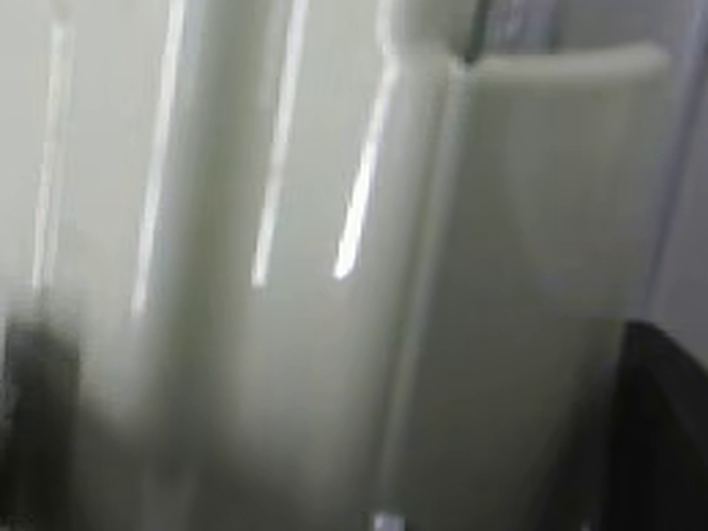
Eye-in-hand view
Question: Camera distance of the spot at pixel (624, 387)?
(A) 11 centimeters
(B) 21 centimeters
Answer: A

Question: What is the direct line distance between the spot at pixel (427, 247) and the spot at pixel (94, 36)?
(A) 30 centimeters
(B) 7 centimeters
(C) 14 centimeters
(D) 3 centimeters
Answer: D

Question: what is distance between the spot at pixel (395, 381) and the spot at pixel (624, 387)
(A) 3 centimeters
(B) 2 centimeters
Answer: A

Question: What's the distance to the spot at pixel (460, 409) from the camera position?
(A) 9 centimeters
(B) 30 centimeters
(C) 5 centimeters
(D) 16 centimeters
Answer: A

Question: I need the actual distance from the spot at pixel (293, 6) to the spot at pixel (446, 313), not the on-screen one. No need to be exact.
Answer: 2 centimeters

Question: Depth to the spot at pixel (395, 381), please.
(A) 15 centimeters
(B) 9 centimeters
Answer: B

